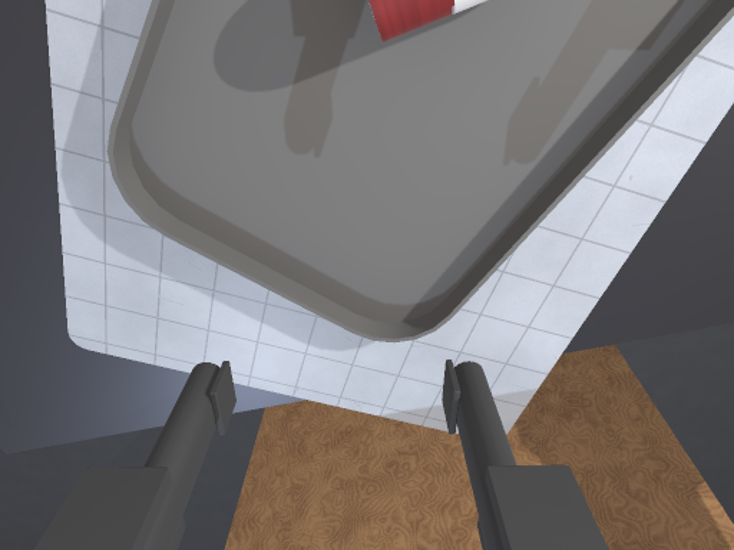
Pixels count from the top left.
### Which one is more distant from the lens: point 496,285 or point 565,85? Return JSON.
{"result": "point 496,285"}

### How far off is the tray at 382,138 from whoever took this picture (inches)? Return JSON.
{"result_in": 7.9}

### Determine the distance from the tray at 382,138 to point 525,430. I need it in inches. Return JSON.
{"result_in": 20.5}

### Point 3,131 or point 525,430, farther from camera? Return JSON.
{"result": "point 525,430"}

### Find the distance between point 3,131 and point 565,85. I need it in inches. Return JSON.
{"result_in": 9.7}

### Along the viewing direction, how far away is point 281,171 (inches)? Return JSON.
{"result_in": 8.2}

